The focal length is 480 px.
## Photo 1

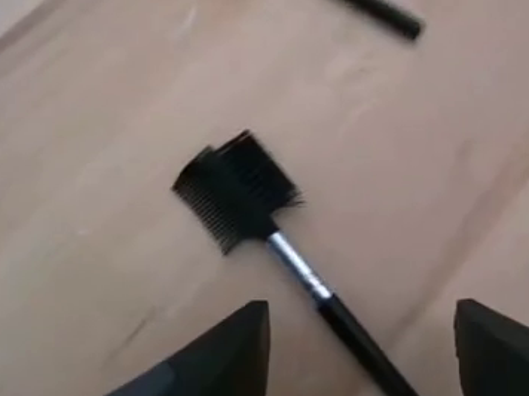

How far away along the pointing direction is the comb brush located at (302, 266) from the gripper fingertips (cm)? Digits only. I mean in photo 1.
1.8
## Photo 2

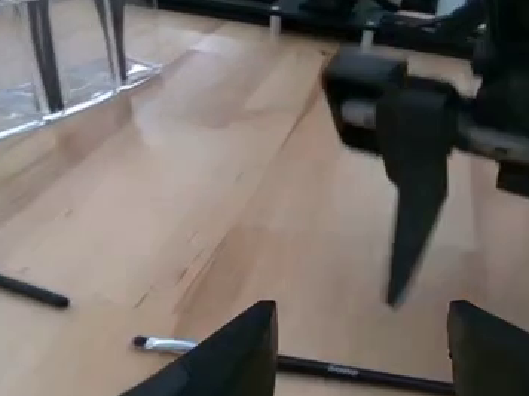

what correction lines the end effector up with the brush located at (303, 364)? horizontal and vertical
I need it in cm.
1.7 left, then 5.9 down
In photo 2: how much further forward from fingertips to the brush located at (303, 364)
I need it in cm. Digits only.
7.2
